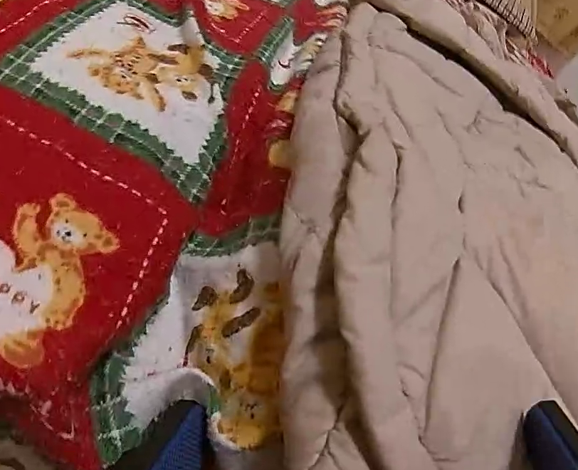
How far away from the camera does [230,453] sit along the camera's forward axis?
0.290ft

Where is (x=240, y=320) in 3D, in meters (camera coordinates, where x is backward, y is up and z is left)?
(-0.107, -0.021, 0.012)

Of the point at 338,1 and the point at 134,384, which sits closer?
the point at 134,384

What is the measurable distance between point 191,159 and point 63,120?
42 millimetres

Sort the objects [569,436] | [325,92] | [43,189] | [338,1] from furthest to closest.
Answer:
[338,1] > [325,92] > [43,189] > [569,436]

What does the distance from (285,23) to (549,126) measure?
0.191 metres

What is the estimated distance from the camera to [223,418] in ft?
0.305

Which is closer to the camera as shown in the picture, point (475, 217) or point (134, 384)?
point (134, 384)

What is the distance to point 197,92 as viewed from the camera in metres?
0.146

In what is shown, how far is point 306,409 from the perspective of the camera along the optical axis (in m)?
0.083

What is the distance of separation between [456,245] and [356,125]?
47 millimetres

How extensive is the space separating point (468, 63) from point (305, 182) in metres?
0.209

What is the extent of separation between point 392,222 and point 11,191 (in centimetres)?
9.7

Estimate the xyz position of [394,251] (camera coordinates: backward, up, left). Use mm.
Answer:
(-104, -4, -26)

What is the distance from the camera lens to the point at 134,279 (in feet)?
0.335

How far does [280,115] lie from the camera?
0.152 meters

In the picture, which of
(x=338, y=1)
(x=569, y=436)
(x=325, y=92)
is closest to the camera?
(x=569, y=436)

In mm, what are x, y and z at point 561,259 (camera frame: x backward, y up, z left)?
(-133, -7, -96)

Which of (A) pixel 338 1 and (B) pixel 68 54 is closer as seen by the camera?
(B) pixel 68 54

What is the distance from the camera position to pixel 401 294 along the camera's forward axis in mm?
98

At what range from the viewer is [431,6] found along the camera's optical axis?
27.8cm

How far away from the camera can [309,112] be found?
0.135 m

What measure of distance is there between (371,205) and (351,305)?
0.099 ft
